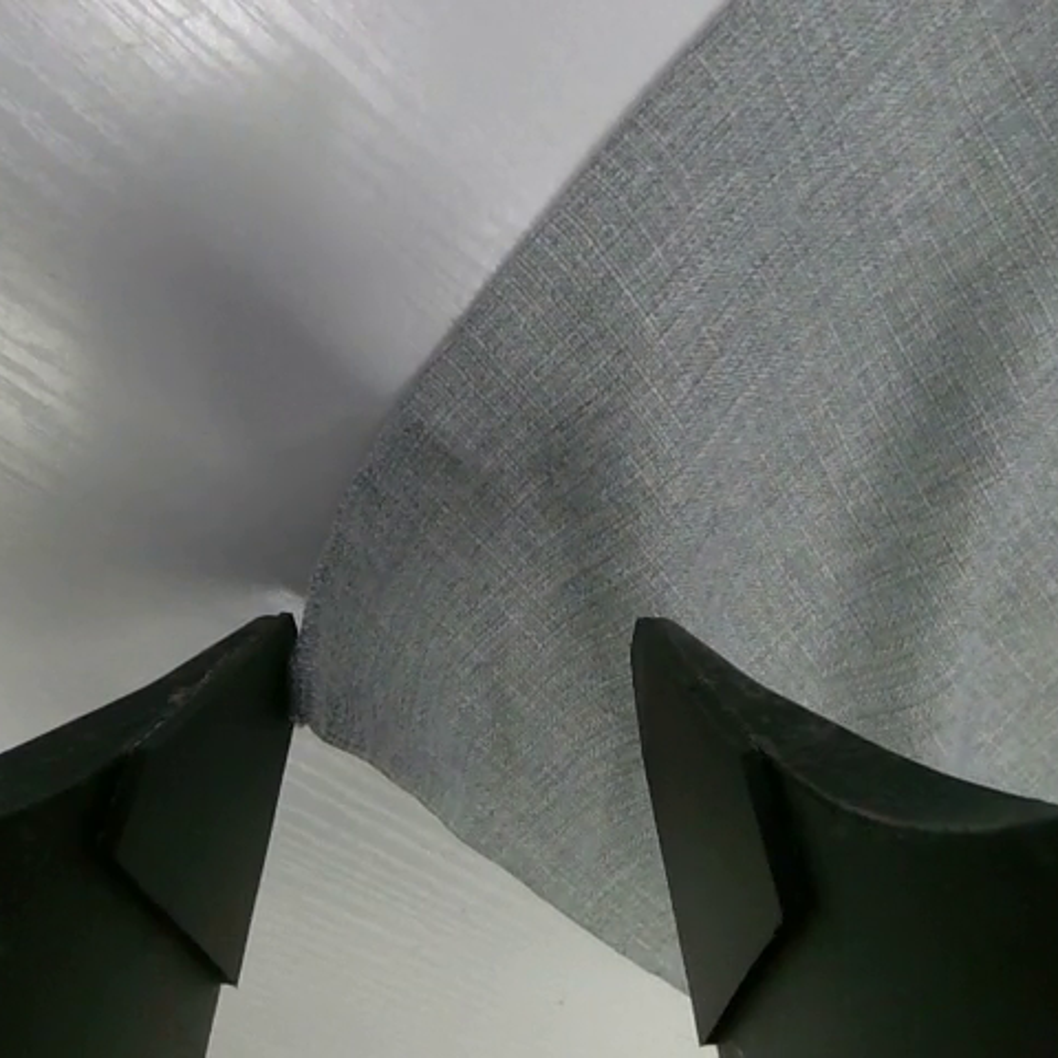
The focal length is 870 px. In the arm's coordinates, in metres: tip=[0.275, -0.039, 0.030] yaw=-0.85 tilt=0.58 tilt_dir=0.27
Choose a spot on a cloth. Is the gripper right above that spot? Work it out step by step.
Cloth: pixel (827, 384)
Going straight down, the gripper lands at: (437, 585)
Error right in the image ~ 0.083 m
Error up in the image ~ 0.035 m
Image right, in the arm's axes = (cos(yaw), sin(yaw)) = (cos(-0.85), sin(-0.85)) = (0.660, -0.751)
Image up, in the arm's axes = (-sin(yaw), cos(yaw)) = (0.751, 0.660)
Move = error right * image right + error up * image up = 0.083 * (0.660, -0.751) + 0.035 * (0.751, 0.660) = (0.081, -0.039) m
New position = tip + move = (0.275, -0.039) + (0.081, -0.039) = (0.356, -0.078) m
Distance to move = sqrt(0.081**2 + (-0.039)**2) = 0.090 m
Lined up (within 0.02 m)? 0.090 >= 0.02, so no
